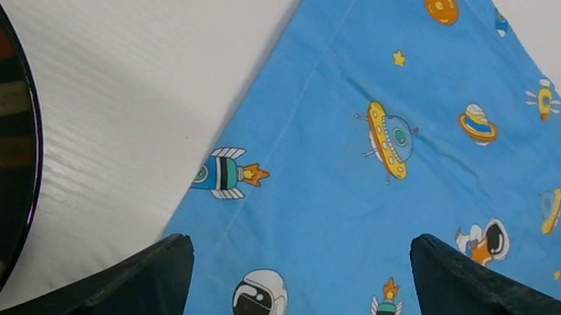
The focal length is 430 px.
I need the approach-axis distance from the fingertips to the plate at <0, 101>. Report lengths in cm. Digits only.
4.7
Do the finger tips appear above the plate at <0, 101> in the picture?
no
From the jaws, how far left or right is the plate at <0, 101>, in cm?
left by 11.3
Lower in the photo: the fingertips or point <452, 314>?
point <452, 314>
